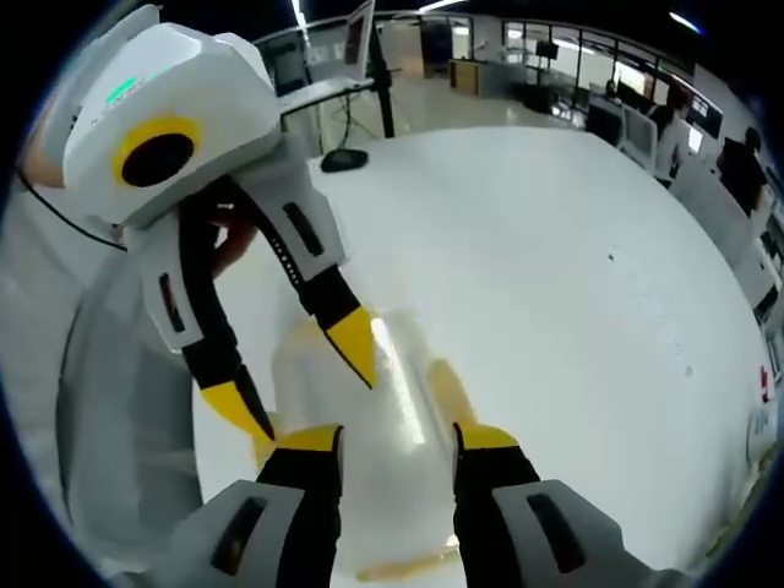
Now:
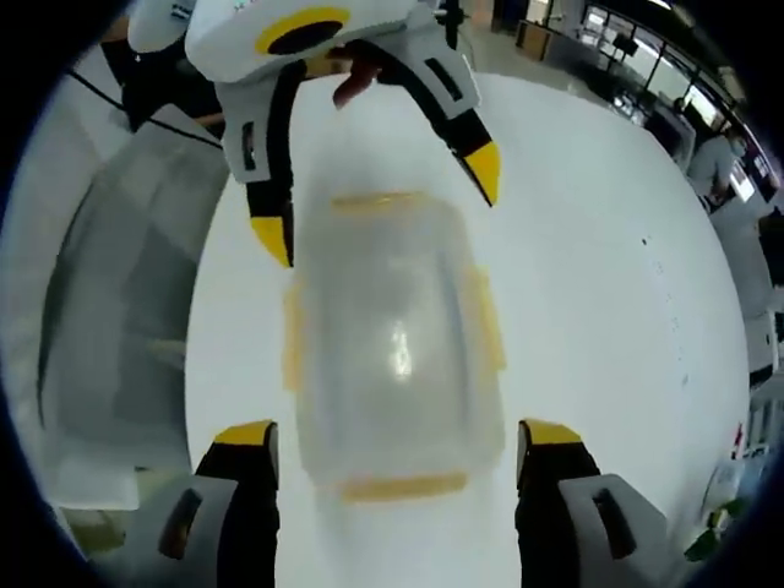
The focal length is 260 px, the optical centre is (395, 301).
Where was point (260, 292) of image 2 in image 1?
hidden
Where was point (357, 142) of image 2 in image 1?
hidden
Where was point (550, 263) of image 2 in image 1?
[513, 326]
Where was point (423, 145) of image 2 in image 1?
[369, 238]
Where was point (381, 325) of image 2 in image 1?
[363, 430]
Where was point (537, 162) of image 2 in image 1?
[482, 220]
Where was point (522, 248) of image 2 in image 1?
[482, 320]
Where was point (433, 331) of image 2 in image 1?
[411, 426]
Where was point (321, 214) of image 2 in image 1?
[289, 334]
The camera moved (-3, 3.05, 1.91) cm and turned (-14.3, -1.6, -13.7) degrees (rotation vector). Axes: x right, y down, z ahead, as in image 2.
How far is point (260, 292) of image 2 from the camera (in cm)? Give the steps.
In image 1: hidden, so can't triangulate
Depth by eye ≈ 22.4 cm
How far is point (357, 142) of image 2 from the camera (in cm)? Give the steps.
In image 1: hidden, so can't triangulate
Depth by eye ≈ 29.3 cm
